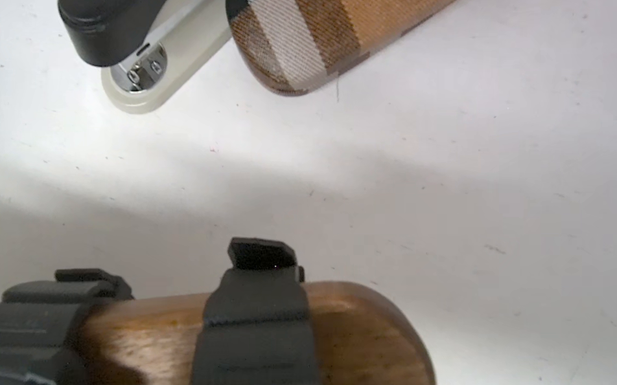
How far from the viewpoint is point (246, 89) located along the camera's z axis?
21.6 centimetres

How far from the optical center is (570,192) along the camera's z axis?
0.20m

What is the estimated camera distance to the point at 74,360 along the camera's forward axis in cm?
9.9

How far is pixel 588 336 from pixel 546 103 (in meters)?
0.10

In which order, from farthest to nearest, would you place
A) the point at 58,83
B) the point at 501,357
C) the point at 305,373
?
the point at 58,83, the point at 501,357, the point at 305,373

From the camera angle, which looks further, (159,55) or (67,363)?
(159,55)

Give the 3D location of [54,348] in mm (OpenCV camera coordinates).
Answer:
(-63, 36, 98)

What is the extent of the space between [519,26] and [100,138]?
0.21m

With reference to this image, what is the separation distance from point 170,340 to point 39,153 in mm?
154

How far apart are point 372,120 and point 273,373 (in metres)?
0.14

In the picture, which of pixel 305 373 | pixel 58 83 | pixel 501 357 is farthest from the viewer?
pixel 58 83

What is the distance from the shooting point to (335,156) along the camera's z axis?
20.9 cm

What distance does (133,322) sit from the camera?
0.11 m

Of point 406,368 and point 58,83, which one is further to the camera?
point 58,83

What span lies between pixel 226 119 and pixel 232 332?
13.2cm

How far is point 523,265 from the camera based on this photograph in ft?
0.65

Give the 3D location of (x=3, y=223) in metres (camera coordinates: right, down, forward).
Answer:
(-0.155, 0.015, 0.202)

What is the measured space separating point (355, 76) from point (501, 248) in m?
0.10

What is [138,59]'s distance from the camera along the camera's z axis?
20.0cm

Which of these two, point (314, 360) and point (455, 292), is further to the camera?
point (455, 292)

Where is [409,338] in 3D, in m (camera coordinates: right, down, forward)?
(0.025, 0.035, 0.112)

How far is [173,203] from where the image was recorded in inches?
8.05

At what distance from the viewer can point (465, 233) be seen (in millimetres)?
201
